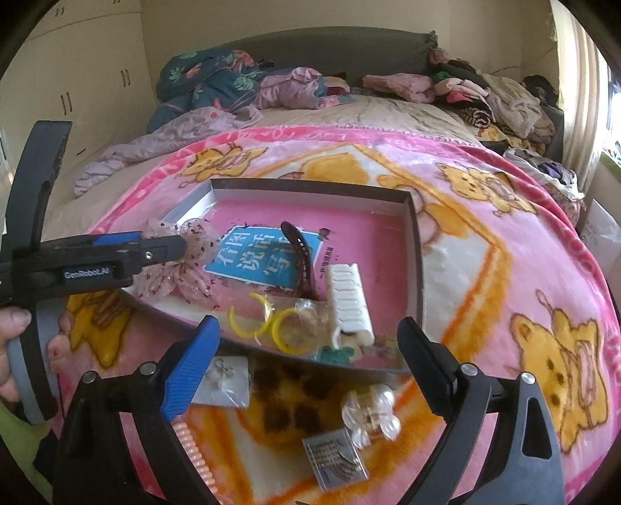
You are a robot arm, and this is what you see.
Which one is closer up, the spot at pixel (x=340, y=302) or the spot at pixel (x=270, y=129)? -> the spot at pixel (x=340, y=302)
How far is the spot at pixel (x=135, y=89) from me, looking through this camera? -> approximately 158.4 centimeters
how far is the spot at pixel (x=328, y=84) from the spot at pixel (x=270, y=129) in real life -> approximately 115.4 centimeters
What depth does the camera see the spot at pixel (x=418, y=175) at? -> approximately 39.2 centimeters
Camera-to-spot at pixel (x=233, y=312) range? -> approximately 20.9 centimeters
